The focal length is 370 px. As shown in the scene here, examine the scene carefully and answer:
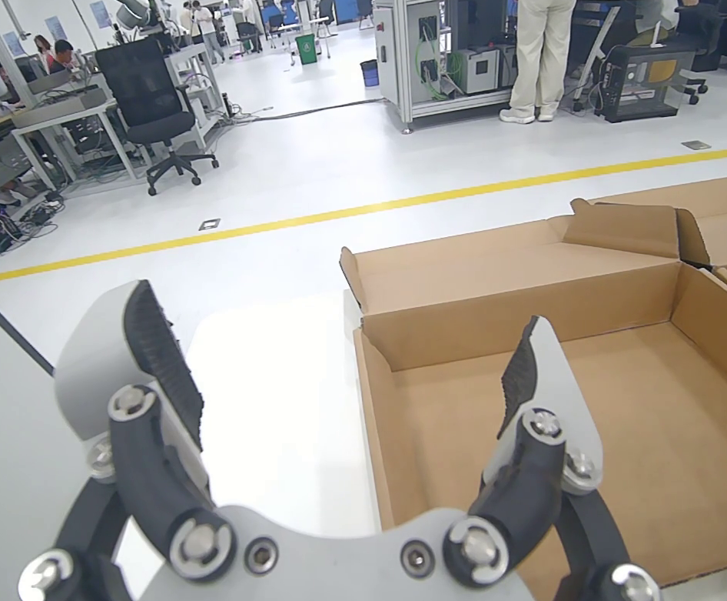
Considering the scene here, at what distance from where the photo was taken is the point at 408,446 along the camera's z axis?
296mm

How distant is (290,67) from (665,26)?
4.608 metres

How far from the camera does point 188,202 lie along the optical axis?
8.492ft

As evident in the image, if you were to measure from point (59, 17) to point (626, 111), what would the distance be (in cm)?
562.4

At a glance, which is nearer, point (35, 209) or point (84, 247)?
point (84, 247)

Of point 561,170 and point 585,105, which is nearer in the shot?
point 561,170

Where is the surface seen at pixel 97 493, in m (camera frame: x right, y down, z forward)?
(-0.057, 0.041, 0.072)

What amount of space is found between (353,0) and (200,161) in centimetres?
434.1

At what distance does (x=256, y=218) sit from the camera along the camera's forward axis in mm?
2244

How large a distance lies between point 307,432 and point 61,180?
4434mm

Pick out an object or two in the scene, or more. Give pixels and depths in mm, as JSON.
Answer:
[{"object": "cardboard box", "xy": [628, 398], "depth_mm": 321}]

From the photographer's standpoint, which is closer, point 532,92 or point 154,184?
point 532,92

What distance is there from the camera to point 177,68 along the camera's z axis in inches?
119.21

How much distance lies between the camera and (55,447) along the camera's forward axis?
1.656 feet

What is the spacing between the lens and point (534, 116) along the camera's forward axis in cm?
285.3

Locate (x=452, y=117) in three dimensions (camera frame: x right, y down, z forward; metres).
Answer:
(0.741, -1.526, 3.085)

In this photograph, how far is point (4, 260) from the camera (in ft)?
7.867

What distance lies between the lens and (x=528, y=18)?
2.364m
